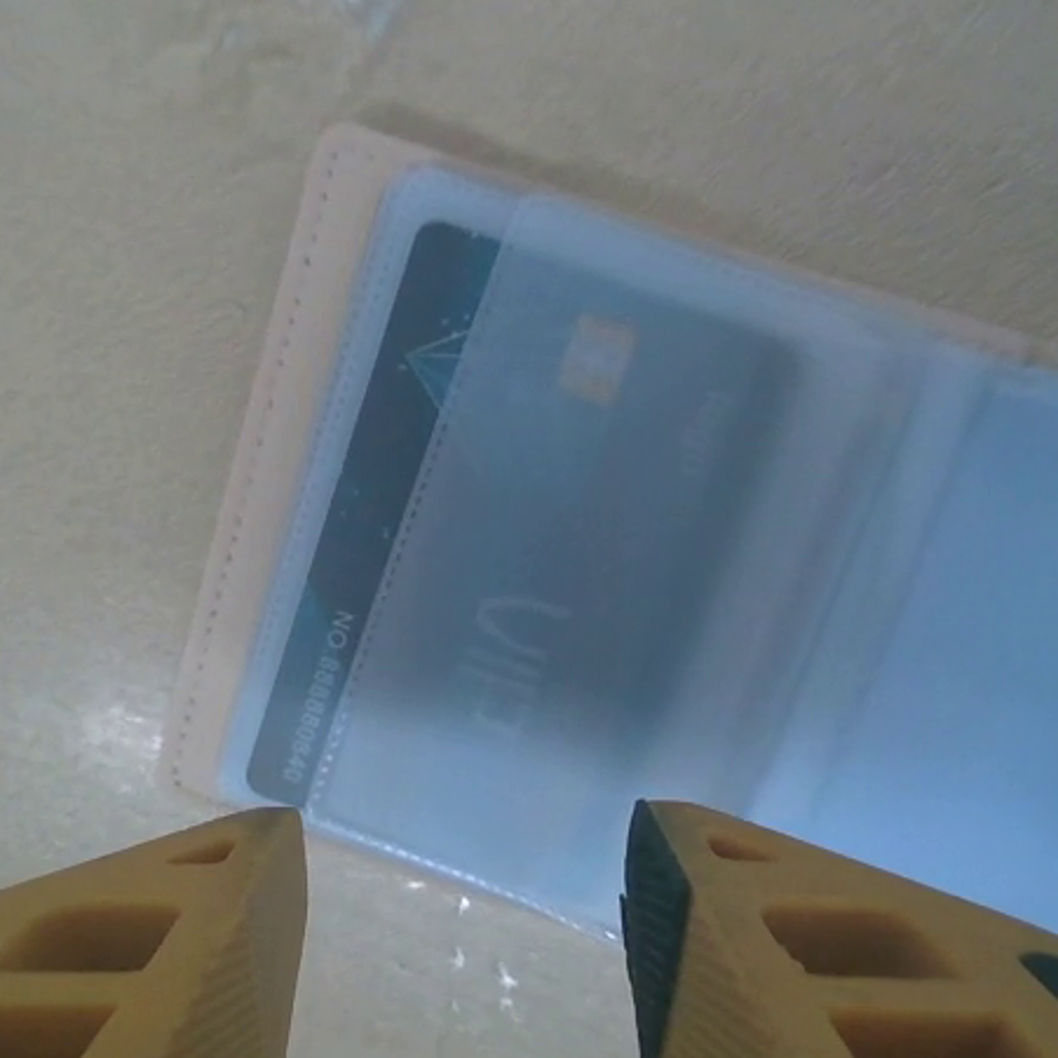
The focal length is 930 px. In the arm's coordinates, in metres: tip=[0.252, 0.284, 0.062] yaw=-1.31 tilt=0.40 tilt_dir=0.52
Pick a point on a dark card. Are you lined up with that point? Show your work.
Dark card: at (390, 510)
Going straight down, the gripper lands at: (507, 713)
Gap right in the picture ≈ -0.017 m
Gap up in the picture ≈ 0.032 m
Picture right, in the arm's axes = (cos(yaw), sin(yaw)) = (cos(-1.31), sin(-1.31)) = (0.258, -0.966)
Picture up, in the arm's axes = (-sin(yaw), cos(yaw)) = (0.966, 0.258)
Move = gap right · picture right + gap up · picture up = -0.017 · (0.258, -0.966) + 0.032 · (0.966, 0.258) = (0.027, 0.025) m
New position = tip + move = (0.252, 0.284) + (0.027, 0.025) = (0.279, 0.309) m
Length of the move = √(0.027² + 0.025²) = 0.037 m
Lined up (within 0.02 m)? 0.037 ≥ 0.02, so no
